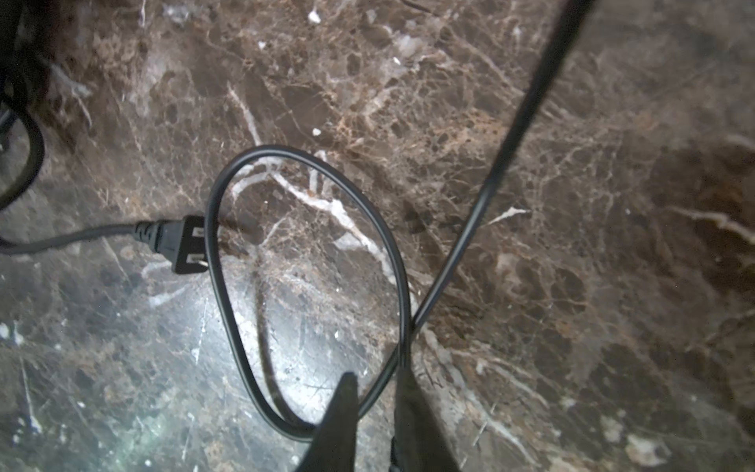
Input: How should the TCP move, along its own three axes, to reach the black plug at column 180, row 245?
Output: 9.4cm to the left / 2.7cm up / 4.7cm forward
